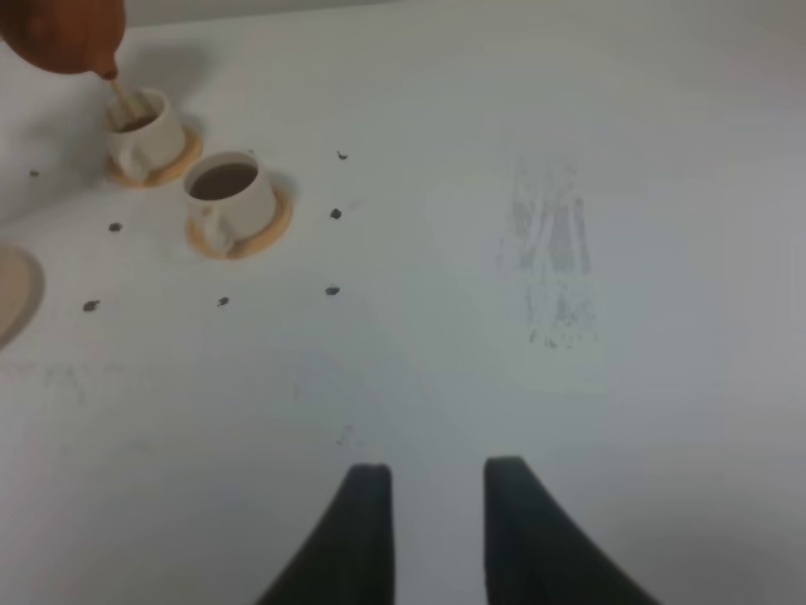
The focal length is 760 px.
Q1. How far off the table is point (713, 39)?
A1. 0mm.

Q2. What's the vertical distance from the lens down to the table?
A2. 361mm.

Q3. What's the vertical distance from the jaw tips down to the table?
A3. 250mm.

